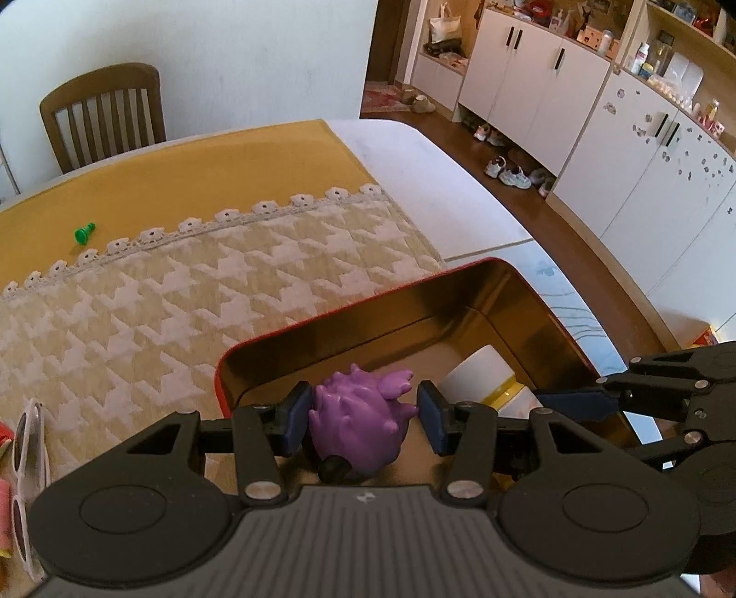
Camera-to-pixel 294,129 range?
38.5 cm.
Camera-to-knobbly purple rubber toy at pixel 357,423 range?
12.8 cm.
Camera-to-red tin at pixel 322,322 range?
16.4 cm.
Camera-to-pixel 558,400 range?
16.2 cm.
